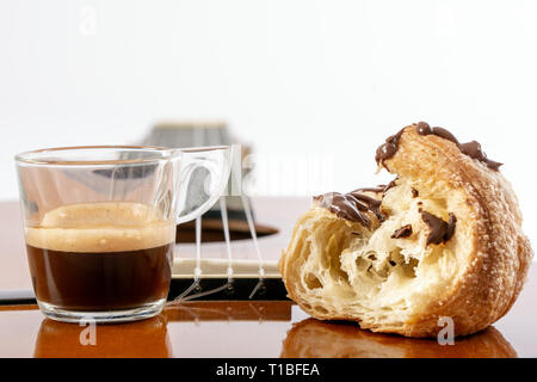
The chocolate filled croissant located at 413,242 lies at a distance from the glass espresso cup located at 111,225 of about 12 centimetres.
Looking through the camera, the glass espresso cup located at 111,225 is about 47 centimetres away.
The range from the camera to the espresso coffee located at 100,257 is 46 centimetres.
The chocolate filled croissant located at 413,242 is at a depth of 46 centimetres.
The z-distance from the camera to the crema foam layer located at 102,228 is 47 centimetres.
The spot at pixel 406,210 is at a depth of 47 centimetres.
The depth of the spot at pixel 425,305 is 45 centimetres.
